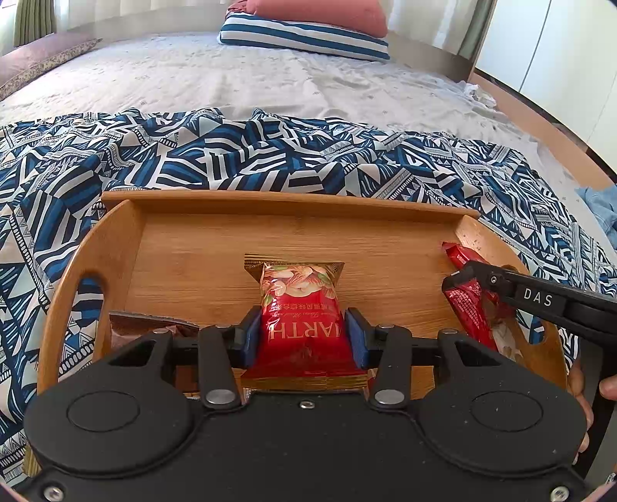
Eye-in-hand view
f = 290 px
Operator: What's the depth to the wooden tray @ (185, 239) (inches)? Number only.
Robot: 8.0
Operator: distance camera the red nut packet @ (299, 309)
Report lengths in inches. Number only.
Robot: 5.2
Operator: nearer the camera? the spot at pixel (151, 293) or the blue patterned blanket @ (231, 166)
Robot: spot at pixel (151, 293)
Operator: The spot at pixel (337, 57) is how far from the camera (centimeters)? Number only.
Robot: 85.1
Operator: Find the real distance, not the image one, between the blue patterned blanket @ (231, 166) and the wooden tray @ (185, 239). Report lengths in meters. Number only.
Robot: 0.108
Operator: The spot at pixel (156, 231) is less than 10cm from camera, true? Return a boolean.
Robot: false
